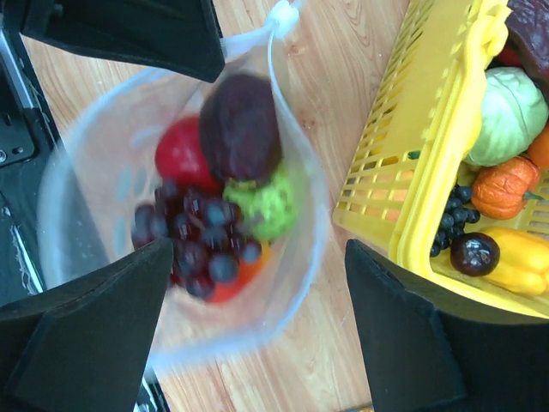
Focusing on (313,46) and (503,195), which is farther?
(313,46)

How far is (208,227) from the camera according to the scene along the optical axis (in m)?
0.228

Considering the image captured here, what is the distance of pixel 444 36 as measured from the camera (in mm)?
259

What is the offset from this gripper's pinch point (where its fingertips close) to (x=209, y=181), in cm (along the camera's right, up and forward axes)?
(-3.9, 3.6, 9.7)

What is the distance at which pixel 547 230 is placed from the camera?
413 mm

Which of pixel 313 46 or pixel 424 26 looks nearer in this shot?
pixel 424 26

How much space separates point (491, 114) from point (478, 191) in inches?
4.26

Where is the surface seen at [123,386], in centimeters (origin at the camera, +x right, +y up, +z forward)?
(-4.6, -5.7, 10.2)

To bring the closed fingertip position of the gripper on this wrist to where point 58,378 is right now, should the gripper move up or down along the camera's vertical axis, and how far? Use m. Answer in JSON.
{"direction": "down", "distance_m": 0.018}

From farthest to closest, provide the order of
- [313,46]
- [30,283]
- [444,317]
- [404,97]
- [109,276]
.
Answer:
[313,46] → [30,283] → [404,97] → [109,276] → [444,317]

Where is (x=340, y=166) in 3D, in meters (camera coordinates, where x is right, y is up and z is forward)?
(0.086, 0.047, 0.418)

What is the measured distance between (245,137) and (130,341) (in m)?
0.144

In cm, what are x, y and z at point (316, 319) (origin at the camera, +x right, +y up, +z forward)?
(5.5, -14.4, 41.4)

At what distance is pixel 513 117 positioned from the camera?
0.317m

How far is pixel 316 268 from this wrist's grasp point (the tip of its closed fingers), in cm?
24.0

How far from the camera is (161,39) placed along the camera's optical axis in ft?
0.444

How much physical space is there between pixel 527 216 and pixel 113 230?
0.522 m

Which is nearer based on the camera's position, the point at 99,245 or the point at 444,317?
the point at 444,317

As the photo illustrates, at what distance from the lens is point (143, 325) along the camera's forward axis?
0.118m

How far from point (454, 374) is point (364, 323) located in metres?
0.060

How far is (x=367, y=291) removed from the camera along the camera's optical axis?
0.117m

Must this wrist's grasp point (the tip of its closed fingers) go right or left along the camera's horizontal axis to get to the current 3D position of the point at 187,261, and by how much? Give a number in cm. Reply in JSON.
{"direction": "left", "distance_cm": 4.9}

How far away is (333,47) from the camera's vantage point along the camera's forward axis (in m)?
0.416

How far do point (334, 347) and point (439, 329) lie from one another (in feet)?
1.266

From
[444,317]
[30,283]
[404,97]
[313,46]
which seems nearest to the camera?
[444,317]

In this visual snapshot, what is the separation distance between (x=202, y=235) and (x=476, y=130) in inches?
9.86

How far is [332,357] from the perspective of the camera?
41.7 centimetres
